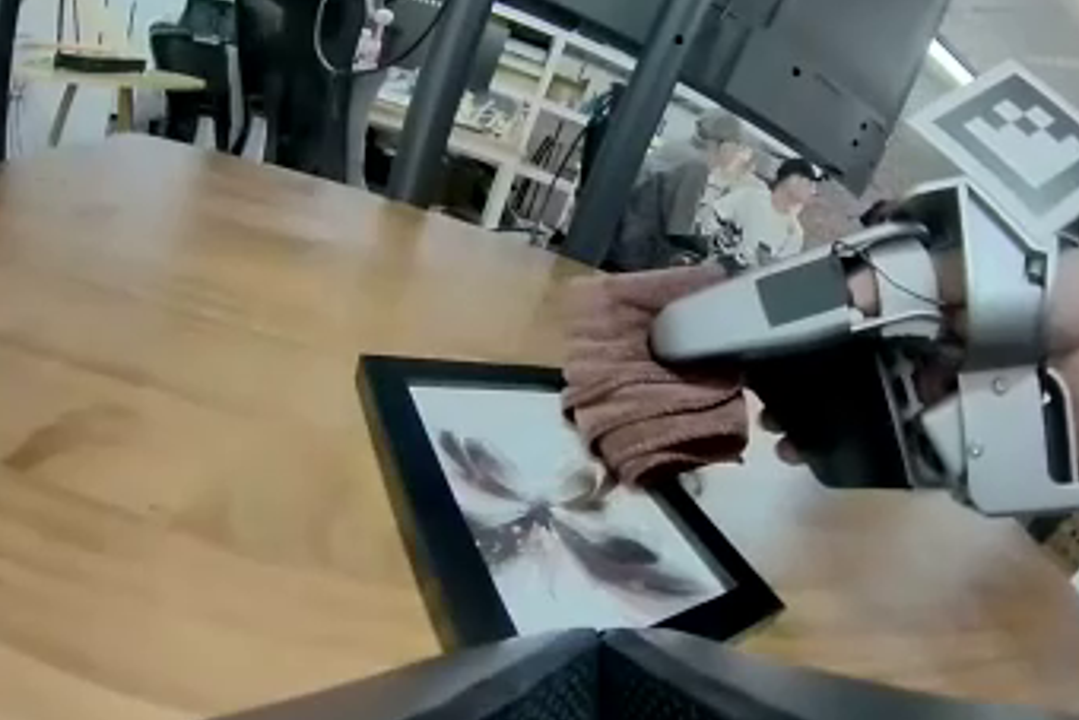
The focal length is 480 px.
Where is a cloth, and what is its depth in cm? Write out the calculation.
Location: (648, 417)
Edge pixels: (633, 275), (665, 472)
Size in the image = √((665 - 633)² + (472 - 275)²) = 200 px
Physical size ≈ 8.2 cm
Depth = focal length · physical size / size in the image = 480 · 8.2 / 200 = 19.7 cm
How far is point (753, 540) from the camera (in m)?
0.202
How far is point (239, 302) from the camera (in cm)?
20.4
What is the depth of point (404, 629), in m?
0.116
